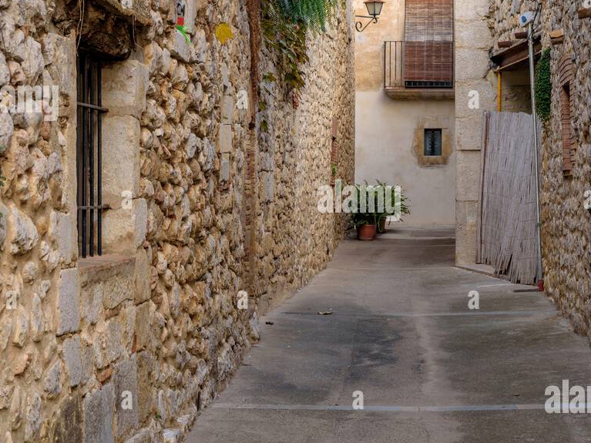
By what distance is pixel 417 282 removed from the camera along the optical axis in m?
11.6

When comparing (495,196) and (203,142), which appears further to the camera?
(495,196)

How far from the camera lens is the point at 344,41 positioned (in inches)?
649

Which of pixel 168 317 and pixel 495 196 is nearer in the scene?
pixel 168 317

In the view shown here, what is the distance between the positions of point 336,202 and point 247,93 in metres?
8.11

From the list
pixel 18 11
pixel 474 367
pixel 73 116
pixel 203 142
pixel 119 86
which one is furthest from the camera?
pixel 474 367

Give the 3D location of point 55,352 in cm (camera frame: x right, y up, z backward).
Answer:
(-83, -45, -330)

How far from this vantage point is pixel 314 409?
573 centimetres

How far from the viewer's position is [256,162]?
321 inches

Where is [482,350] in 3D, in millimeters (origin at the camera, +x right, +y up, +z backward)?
(1472, -1012, -7313)

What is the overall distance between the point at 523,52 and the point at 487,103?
4.47 ft

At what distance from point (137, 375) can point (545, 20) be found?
7.18m

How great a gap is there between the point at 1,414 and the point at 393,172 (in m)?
18.7

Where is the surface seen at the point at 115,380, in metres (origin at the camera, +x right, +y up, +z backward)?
(-0.76, -0.67, -4.04)

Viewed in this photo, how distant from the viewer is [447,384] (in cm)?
627

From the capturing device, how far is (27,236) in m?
3.01

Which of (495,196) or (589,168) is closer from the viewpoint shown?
(589,168)

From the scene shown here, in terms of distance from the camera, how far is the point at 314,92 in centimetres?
1241

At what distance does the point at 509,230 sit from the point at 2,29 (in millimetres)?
9603

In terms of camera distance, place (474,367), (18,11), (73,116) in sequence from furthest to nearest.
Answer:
(474,367) → (73,116) → (18,11)

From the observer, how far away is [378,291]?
10.8m

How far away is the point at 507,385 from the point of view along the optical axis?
6138 mm

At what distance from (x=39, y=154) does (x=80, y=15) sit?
2.16ft
